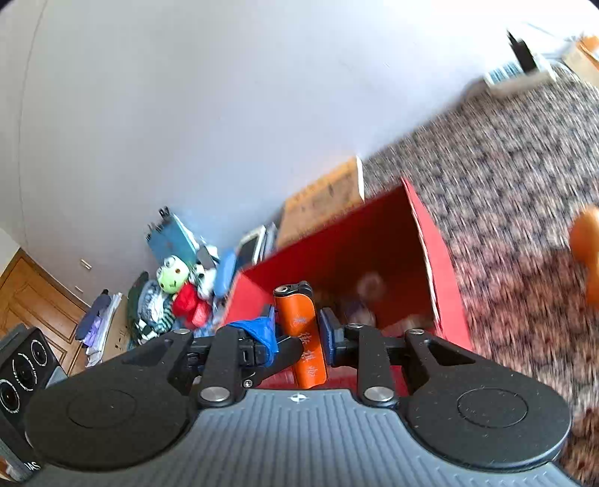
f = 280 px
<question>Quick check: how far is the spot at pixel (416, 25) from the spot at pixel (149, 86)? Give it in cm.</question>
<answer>Approximately 68.3 centimetres</answer>
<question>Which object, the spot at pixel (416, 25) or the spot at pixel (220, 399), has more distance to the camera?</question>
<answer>The spot at pixel (416, 25)</answer>
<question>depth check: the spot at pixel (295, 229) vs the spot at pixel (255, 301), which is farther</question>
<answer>The spot at pixel (295, 229)</answer>
